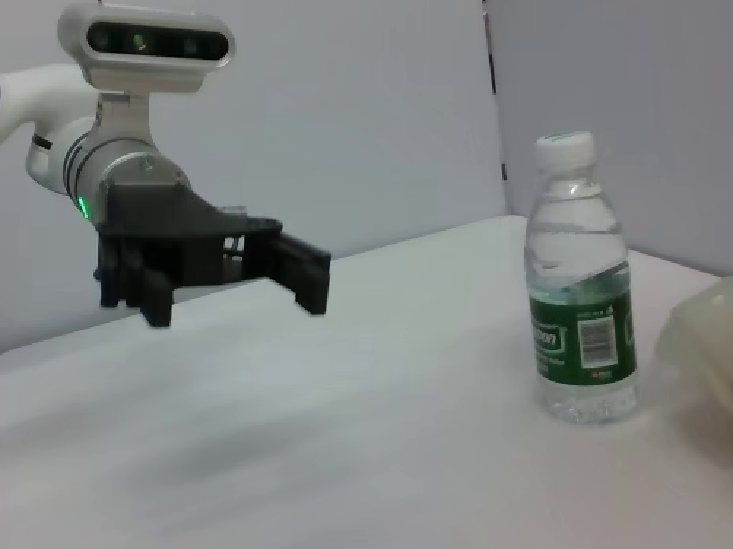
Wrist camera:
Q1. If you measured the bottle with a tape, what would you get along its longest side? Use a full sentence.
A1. The span of the bottle along its longest direction is 7.0 inches.

